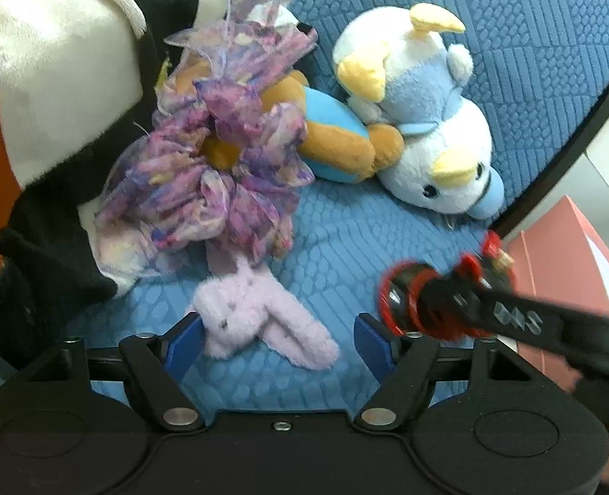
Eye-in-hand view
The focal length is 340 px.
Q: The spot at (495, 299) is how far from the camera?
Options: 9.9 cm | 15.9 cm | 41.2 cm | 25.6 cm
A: 15.9 cm
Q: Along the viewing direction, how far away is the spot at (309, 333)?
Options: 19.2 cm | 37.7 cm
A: 19.2 cm
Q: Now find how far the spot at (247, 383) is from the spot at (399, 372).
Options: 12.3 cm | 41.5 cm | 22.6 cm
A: 12.3 cm
